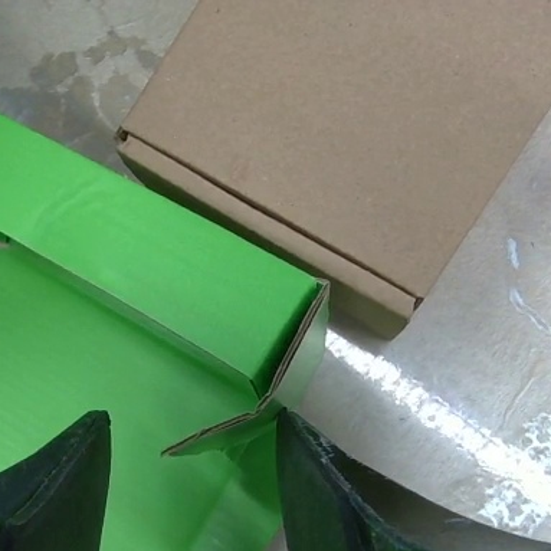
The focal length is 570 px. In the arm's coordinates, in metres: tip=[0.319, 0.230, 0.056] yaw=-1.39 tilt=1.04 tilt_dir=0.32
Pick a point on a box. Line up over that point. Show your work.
Box: pixel (348, 133)
Where the gripper would land: (219, 425)
Gap right in the picture ≈ 0.042 m
Gap up in the picture ≈ 0.070 m
Picture right, in the arm's axes = (cos(yaw), sin(yaw)) = (cos(-1.39), sin(-1.39)) = (0.180, -0.984)
Picture up, in the arm's axes = (-sin(yaw), cos(yaw)) = (0.984, 0.180)
Move = gap right × picture right + gap up × picture up = 0.042 × (0.180, -0.984) + 0.070 × (0.984, 0.180) = (0.076, -0.029) m
Goal = tip + move = (0.319, 0.230) + (0.076, -0.029) = (0.395, 0.201) m
Distance to move = √(0.076² + (-0.029)²) = 0.081 m
Lined up before moving (within 0.02 m)? 0.081 ≥ 0.02, so no
